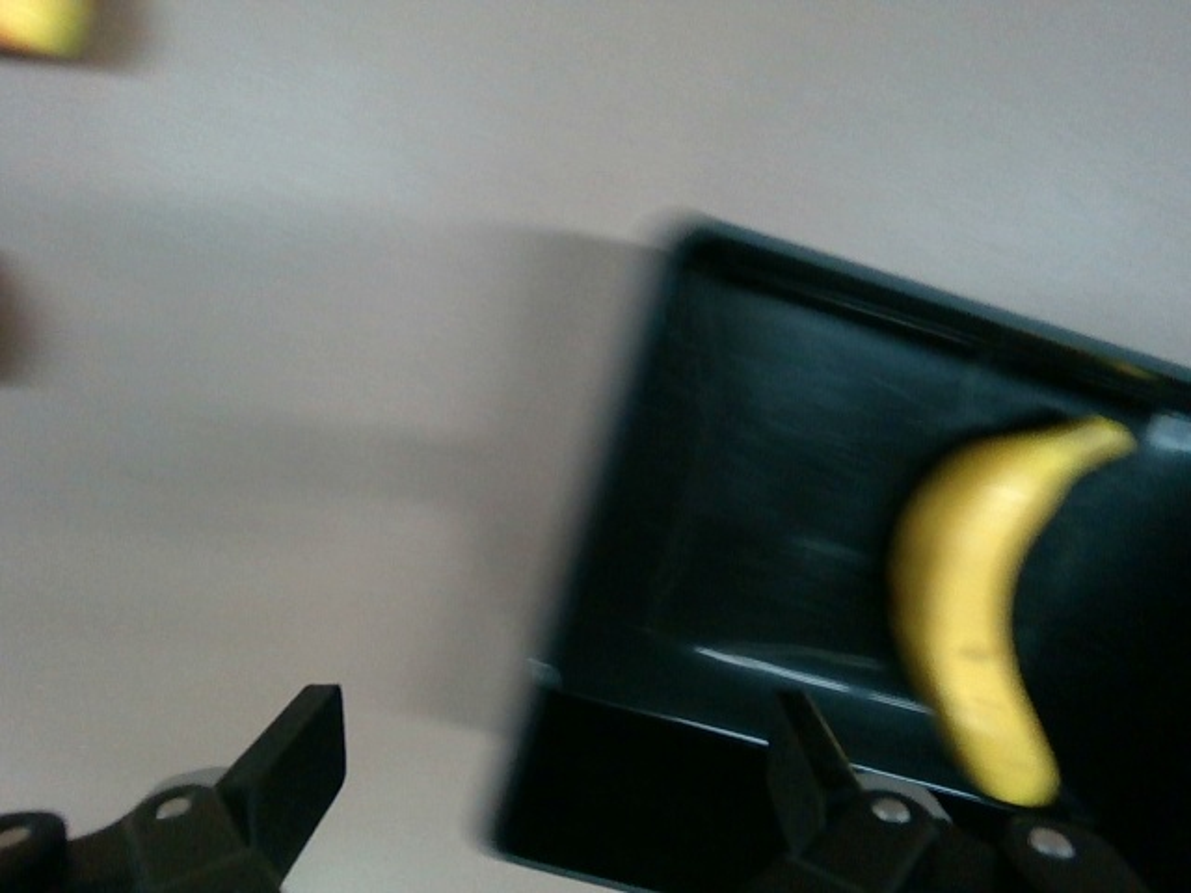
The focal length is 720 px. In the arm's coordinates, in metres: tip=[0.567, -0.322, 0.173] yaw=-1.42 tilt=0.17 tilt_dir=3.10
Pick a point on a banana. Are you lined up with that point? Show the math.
Banana: pixel (977, 633)
Going straight down, the gripper lands at: (591, 493)
Offset right in the image ~ 0.167 m
Offset up in the image ~ -0.055 m
Image right, in the arm's axes = (cos(yaw), sin(yaw)) = (cos(-1.42), sin(-1.42)) = (0.150, -0.989)
Image up, in the arm's axes = (-sin(yaw), cos(yaw)) = (0.989, 0.150)
Move = offset right * image right + offset up * image up = 0.167 * (0.150, -0.989) + (-0.055) * (0.989, 0.150) = (-0.029, -0.173) m
Goal = tip + move = (0.567, -0.322) + (-0.029, -0.173) = (0.538, -0.495) m
Length of the move = sqrt((-0.029)**2 + (-0.173)**2) = 0.175 m
Lined up (within 0.02 m)? 0.175 >= 0.02, so no
